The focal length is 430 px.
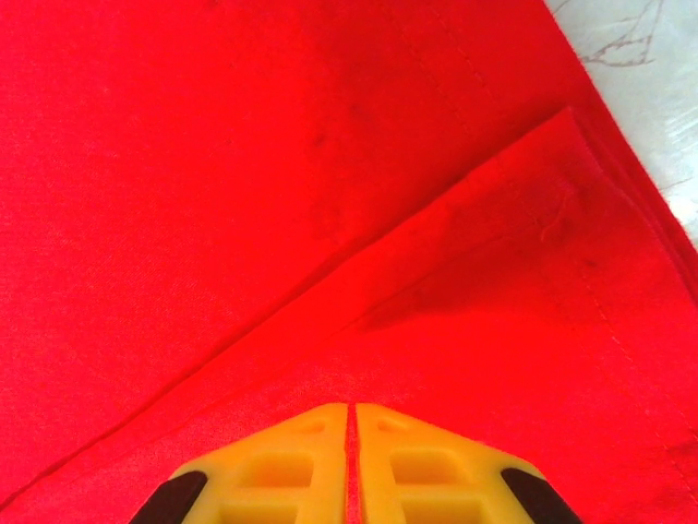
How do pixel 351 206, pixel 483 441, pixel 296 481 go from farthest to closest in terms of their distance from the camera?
pixel 483 441 > pixel 351 206 > pixel 296 481

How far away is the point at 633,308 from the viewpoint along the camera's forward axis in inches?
3.48

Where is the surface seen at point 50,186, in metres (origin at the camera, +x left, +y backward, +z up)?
(0.083, -0.120, 0.022)

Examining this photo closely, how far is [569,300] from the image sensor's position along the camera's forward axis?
0.302 ft

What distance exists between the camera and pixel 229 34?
87 mm

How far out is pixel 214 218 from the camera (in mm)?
111

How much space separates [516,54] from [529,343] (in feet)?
0.206

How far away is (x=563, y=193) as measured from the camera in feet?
0.268

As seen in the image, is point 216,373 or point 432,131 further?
point 216,373

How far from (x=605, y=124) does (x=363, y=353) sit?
0.076m

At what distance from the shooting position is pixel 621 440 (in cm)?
10.7

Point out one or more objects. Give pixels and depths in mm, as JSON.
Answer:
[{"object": "red t-shirt", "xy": [219, 164], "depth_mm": 103}]

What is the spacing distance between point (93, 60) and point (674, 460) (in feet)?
0.554

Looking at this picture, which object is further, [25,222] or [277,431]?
[25,222]

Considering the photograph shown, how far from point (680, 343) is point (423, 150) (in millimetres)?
68

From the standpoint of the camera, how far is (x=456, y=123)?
0.274ft

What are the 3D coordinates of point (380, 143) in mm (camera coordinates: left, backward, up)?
(-8, -89, 25)

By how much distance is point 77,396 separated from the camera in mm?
157
